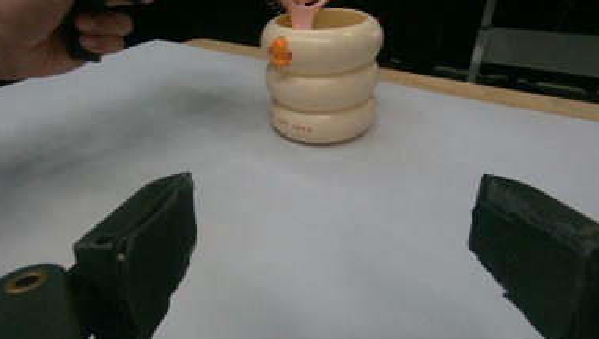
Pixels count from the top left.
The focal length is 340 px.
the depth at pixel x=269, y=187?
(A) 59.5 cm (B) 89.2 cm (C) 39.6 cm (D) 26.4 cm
(D)
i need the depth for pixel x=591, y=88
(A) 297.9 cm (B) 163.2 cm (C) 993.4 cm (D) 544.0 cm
(B)
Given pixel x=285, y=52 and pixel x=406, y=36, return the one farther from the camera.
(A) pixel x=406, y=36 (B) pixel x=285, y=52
(A)
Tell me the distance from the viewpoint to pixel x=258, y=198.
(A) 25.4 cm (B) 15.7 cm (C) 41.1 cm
(A)
